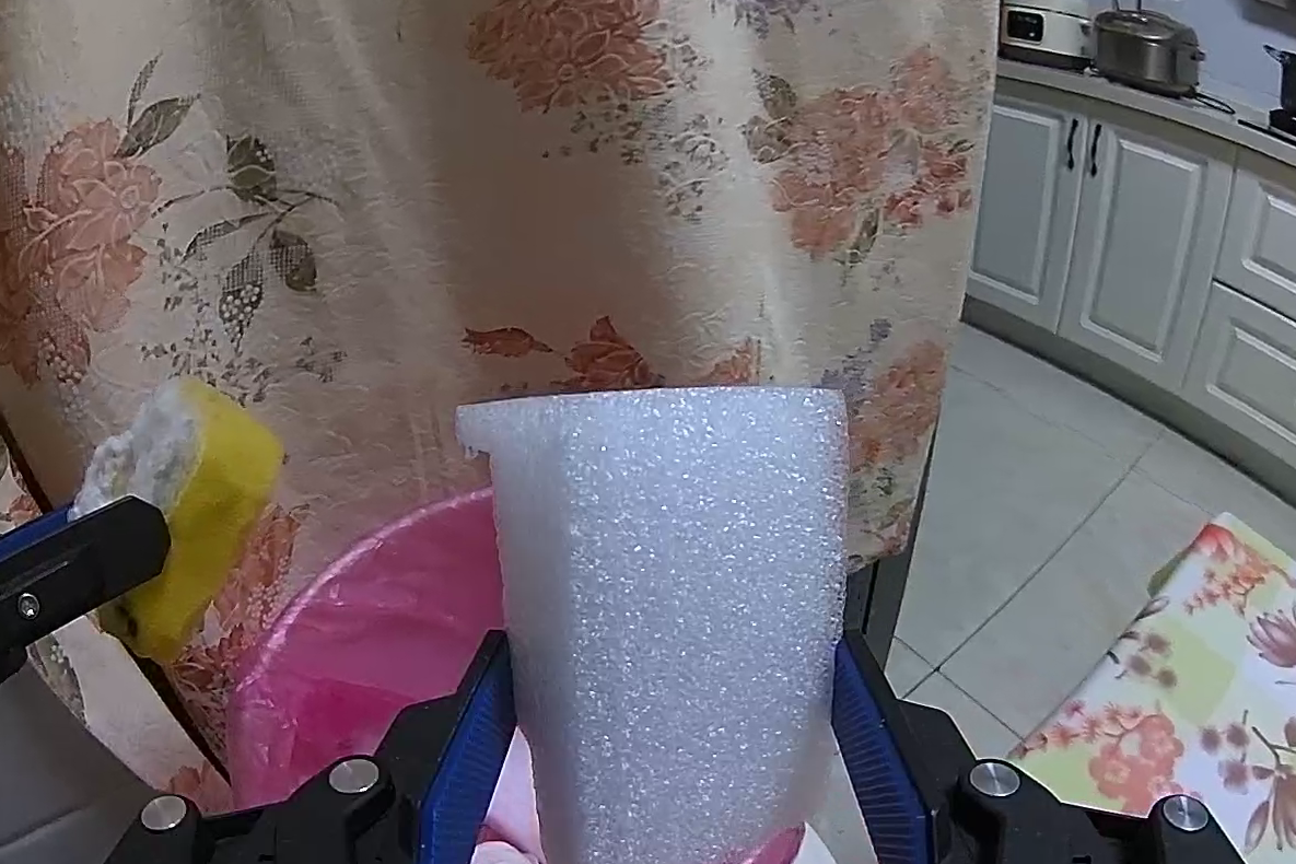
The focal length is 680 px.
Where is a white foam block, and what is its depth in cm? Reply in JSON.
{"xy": [669, 532], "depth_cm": 9.3}
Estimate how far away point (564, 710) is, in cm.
9.3
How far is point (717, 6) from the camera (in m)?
0.26
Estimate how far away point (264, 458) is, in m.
0.14
